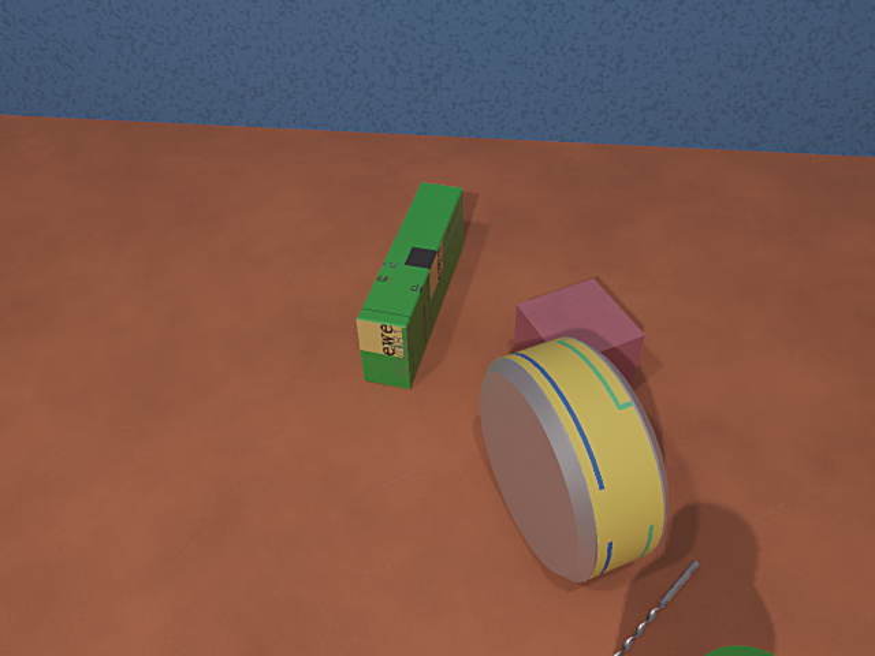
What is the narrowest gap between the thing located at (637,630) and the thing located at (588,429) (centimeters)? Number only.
2.1
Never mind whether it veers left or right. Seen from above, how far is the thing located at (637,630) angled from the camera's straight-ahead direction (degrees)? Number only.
47
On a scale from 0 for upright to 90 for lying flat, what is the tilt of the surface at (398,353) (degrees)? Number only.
0
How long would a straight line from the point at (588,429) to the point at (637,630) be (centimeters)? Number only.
8.9
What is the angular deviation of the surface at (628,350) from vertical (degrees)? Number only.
0
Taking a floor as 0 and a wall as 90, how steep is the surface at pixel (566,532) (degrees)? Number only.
90
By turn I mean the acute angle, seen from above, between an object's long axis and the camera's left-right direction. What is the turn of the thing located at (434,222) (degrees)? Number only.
75
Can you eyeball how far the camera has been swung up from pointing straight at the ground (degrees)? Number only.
44
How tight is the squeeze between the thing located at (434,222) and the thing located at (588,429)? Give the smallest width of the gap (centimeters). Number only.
4.7
